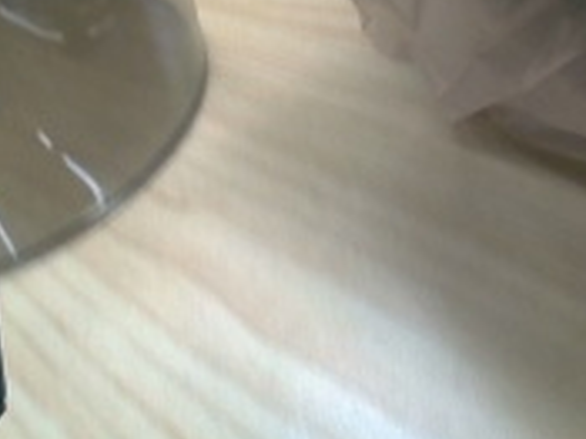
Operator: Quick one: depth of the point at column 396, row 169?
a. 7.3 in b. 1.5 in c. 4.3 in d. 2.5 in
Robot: a
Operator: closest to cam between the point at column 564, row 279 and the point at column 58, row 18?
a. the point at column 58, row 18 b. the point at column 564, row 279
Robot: b
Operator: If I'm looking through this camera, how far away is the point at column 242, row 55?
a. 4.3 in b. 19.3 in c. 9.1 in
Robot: c
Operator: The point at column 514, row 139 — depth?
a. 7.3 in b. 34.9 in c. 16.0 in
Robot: a
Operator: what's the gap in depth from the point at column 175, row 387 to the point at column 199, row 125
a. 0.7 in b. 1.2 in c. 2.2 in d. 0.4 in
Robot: c
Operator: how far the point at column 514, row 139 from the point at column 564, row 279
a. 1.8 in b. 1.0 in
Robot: a
